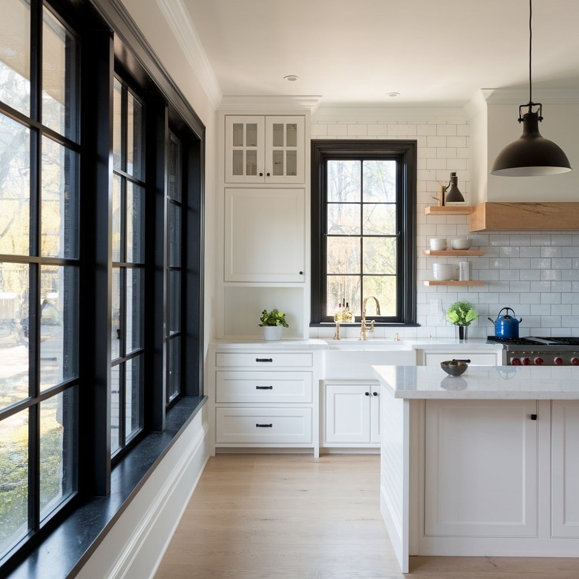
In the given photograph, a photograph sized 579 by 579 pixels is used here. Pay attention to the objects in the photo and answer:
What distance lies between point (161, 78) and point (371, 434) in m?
3.05

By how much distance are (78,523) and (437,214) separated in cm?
394

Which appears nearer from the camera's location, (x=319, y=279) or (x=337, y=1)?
(x=337, y=1)

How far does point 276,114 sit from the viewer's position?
469 centimetres

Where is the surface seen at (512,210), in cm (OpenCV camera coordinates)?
(177, -63, 445)

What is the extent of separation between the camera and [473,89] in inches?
175

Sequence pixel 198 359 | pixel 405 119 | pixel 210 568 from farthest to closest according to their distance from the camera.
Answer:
pixel 405 119
pixel 198 359
pixel 210 568

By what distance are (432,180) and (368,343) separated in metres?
1.59

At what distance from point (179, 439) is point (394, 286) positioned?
2.57 metres

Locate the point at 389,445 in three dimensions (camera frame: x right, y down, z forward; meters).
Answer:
(0.54, 0.83, 3.00)

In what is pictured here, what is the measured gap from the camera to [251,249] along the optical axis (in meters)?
4.71

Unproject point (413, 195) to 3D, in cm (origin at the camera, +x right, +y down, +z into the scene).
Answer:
(110, -84, 498)

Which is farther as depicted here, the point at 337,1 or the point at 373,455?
the point at 373,455

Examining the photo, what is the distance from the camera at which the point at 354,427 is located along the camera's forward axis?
176 inches

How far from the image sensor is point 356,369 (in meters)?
4.43

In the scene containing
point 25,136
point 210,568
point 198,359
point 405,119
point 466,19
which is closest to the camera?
point 25,136

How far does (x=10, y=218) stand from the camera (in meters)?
1.58

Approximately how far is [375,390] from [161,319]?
2071 millimetres

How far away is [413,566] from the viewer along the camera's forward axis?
2.70m

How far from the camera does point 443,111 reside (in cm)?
493

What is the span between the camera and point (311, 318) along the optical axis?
5.03 m

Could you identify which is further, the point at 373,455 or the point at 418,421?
the point at 373,455

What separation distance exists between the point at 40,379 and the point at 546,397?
2104mm
